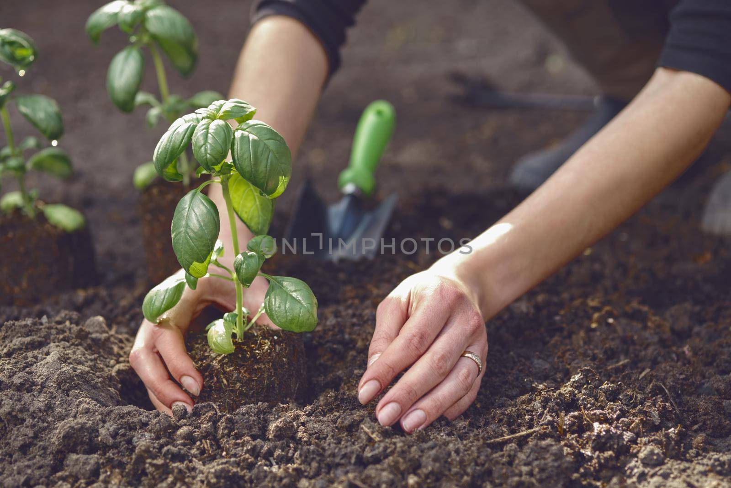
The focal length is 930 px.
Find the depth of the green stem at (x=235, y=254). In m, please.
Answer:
0.833 metres
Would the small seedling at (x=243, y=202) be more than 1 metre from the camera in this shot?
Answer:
Nope
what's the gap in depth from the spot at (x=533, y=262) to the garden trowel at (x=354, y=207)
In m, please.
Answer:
0.394 metres
